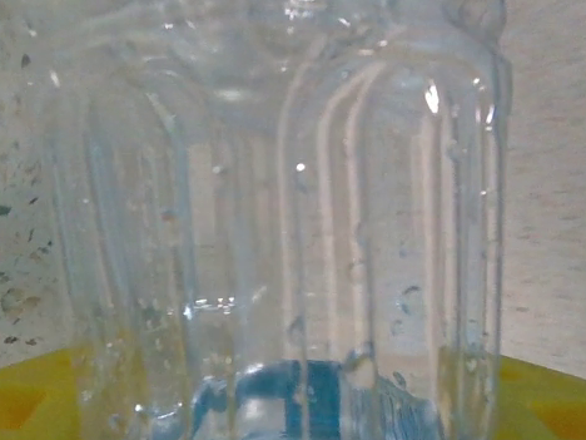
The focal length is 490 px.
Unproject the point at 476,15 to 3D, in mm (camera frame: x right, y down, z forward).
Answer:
(83, -92, 214)

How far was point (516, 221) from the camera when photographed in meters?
0.22

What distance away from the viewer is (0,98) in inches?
4.87

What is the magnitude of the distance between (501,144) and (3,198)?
19.4cm

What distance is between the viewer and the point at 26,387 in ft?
0.23

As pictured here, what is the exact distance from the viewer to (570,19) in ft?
0.80

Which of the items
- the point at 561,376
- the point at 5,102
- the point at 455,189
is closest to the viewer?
the point at 561,376

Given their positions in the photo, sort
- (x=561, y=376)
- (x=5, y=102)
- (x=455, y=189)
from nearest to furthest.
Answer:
1. (x=561, y=376)
2. (x=5, y=102)
3. (x=455, y=189)

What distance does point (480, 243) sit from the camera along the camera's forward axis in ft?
0.69

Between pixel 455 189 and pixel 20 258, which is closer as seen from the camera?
pixel 20 258

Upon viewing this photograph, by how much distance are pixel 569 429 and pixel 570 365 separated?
191 millimetres

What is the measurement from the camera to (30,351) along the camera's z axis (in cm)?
12.8

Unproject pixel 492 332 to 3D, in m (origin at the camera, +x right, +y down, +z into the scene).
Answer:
(0.085, 0.048, 0.212)

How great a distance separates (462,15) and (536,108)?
0.189ft

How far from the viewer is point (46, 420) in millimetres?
64

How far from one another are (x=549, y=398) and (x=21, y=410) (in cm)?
7.6

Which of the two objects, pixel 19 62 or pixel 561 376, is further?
pixel 19 62

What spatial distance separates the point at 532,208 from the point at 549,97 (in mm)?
56

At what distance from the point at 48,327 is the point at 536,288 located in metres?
0.20

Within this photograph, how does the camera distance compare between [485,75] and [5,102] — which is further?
[485,75]

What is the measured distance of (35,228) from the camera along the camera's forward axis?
12.8 centimetres

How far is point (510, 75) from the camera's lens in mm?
219

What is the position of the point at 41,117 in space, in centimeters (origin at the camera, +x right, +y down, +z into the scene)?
(-6.9, -2.8, 13.0)
